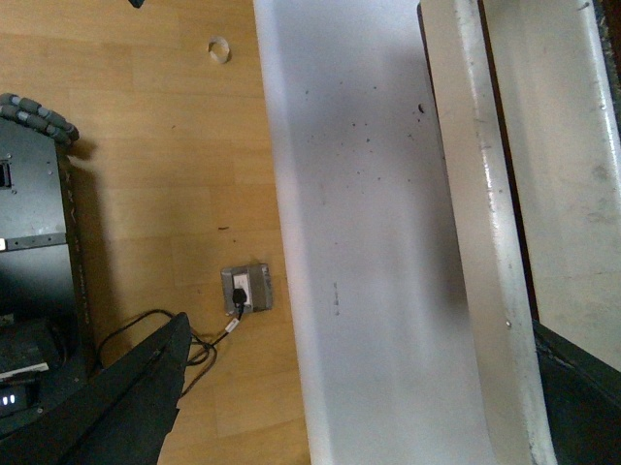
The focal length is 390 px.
Q1. Find the gripper displacement, left-right and up-down in the camera view, that aligns it with the handle at 480,243. I need it in centimeters.
A1. right by 3.2cm / up by 2.3cm

